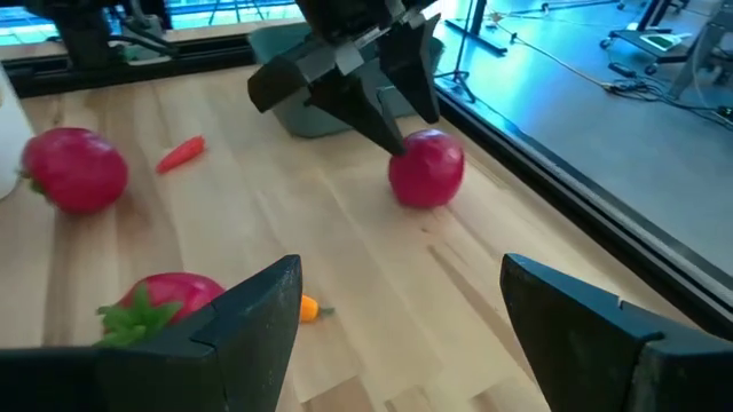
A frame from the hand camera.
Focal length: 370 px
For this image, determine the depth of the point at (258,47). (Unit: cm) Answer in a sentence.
The distance from the camera to the point at (258,47) is 42.2cm.
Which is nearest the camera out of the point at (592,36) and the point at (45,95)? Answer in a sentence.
Out of the point at (592,36) and the point at (45,95), closest to the camera is the point at (45,95).
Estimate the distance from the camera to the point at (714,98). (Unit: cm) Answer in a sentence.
The picture puts the point at (714,98) at a depth of 255.6cm.
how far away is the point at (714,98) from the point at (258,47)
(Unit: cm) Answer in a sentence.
Between the point at (258,47) and the point at (714,98), the distance is 333.6cm.
